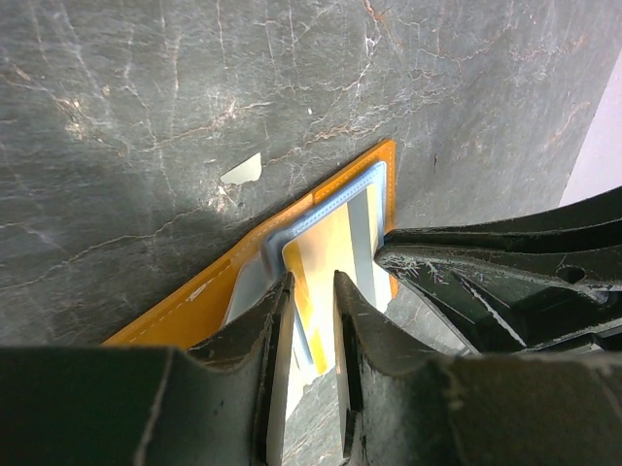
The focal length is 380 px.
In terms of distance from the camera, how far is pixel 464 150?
25.4cm

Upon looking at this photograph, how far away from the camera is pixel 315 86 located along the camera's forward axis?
0.135 m

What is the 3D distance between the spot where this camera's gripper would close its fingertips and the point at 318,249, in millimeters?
20

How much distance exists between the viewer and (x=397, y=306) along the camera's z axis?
0.263m

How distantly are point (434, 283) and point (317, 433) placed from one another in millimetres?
129

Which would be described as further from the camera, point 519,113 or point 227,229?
point 519,113

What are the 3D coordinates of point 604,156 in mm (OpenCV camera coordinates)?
(462, -124, 604)

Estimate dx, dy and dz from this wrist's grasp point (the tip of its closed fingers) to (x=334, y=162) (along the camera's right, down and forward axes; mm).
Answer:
(9, -49, 8)

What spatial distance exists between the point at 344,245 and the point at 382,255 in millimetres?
24

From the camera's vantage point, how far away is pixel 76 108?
0.276ft

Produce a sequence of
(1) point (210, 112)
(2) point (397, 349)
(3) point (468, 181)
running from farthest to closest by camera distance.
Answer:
(3) point (468, 181) > (1) point (210, 112) > (2) point (397, 349)

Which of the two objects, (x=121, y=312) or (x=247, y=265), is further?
(x=247, y=265)

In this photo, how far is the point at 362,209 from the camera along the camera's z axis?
17.8 cm

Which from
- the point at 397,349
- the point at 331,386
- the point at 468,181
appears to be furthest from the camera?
the point at 468,181

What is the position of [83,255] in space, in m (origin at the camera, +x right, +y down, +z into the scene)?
(-0.060, 0.006, 0.096)

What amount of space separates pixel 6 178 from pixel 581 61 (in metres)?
0.513

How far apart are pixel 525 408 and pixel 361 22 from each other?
143 mm

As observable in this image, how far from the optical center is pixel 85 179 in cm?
9.1

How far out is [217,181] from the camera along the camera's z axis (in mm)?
118

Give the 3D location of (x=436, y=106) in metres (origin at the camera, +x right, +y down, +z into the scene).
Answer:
(0.065, -0.069, 0.205)

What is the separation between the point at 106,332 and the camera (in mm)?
109

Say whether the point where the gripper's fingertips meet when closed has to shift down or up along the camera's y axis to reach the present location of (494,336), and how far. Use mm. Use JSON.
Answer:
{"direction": "down", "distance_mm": 32}

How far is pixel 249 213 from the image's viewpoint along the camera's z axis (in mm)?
133

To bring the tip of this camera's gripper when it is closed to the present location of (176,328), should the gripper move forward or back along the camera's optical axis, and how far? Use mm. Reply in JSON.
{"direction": "back", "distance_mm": 24}

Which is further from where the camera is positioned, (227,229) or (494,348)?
(494,348)

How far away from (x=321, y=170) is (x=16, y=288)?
0.104m
